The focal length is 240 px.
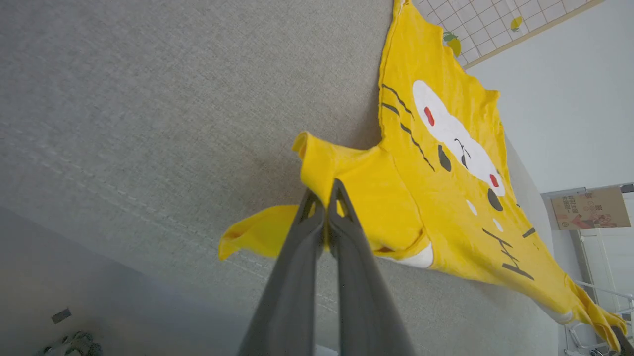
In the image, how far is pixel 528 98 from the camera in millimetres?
1095

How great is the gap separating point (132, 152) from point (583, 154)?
6.029ft

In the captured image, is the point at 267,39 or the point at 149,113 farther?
the point at 267,39

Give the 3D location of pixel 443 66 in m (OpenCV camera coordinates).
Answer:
(0.187, -0.154, 0.352)

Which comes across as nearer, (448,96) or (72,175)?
(72,175)

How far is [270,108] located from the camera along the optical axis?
177 millimetres

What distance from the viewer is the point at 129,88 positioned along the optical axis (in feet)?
0.441

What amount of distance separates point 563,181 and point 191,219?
196.9 cm

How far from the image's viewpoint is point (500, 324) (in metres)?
0.330

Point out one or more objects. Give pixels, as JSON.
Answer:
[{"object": "cardboard box", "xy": [589, 210]}]

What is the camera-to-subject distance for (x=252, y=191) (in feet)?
0.546

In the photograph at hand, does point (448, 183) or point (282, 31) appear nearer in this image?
point (282, 31)

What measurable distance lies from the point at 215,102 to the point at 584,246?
144.69 inches

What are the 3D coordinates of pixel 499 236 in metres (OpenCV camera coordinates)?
(0.216, 0.079, 0.280)

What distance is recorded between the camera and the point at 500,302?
0.333 m

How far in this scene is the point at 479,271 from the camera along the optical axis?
22.0 cm

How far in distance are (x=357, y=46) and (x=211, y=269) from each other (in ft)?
0.770

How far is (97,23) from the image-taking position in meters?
0.129
